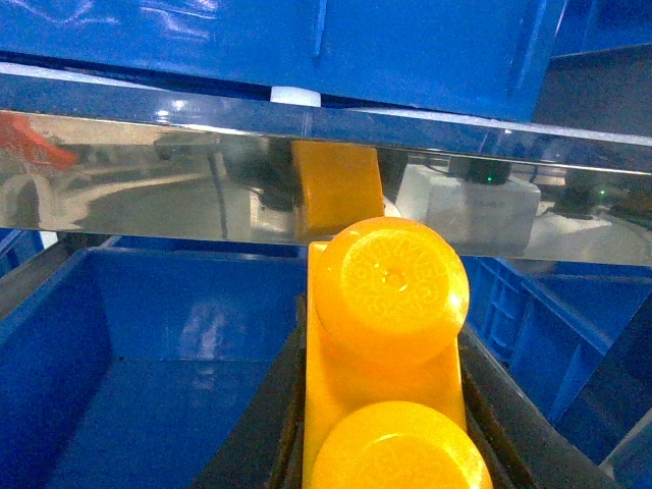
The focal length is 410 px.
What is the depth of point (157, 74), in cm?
18.3
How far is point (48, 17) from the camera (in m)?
0.165
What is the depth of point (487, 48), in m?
0.196
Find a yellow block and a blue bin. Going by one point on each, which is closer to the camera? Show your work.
Yellow block: at (388, 285), depth ≈ 6.8 cm
Blue bin: at (137, 357), depth ≈ 58.9 cm
Depths: 6.8 < 58.9
Closer to the camera: yellow block
